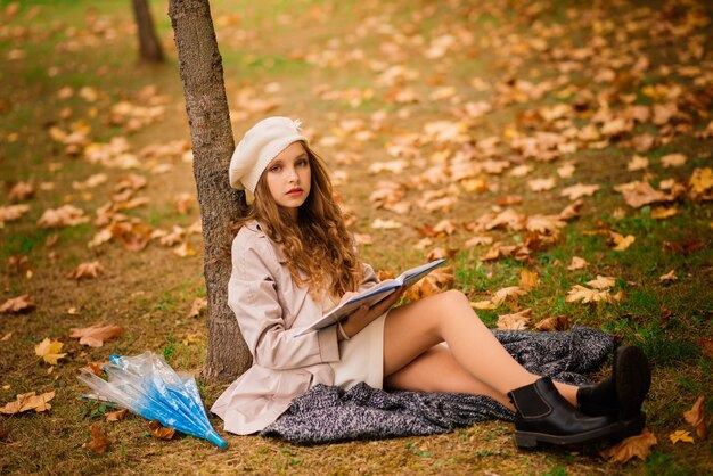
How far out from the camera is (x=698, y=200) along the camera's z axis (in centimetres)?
436

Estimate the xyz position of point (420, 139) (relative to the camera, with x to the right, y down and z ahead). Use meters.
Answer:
(0.58, -0.88, 6.27)

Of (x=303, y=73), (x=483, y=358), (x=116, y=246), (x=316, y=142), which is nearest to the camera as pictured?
(x=483, y=358)

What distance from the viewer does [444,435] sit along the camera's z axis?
2719mm

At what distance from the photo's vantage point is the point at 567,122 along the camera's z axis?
614 centimetres

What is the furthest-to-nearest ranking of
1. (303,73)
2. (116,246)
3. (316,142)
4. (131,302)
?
(303,73) > (316,142) > (116,246) > (131,302)

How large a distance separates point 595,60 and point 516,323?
16.7 feet

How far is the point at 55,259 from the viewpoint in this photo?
4895mm

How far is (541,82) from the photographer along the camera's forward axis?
7258mm

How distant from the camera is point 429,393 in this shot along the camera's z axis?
2955 mm

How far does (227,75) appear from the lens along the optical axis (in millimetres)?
8938

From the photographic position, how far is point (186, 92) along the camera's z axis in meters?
3.21

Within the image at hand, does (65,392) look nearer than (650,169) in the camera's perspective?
Yes

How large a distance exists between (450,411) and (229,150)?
1.54m

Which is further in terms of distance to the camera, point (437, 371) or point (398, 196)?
point (398, 196)

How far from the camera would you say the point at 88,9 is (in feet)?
42.6

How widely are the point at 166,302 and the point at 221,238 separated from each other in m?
1.12

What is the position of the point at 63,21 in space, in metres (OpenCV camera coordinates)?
(-5.15, -3.81, 12.30)

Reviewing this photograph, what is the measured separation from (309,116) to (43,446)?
4.91m

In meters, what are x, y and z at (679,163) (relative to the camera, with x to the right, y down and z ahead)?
(2.28, -0.53, 4.93)

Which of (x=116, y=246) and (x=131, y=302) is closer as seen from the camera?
(x=131, y=302)

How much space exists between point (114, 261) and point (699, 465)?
3.82m

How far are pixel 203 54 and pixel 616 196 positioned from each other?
295cm
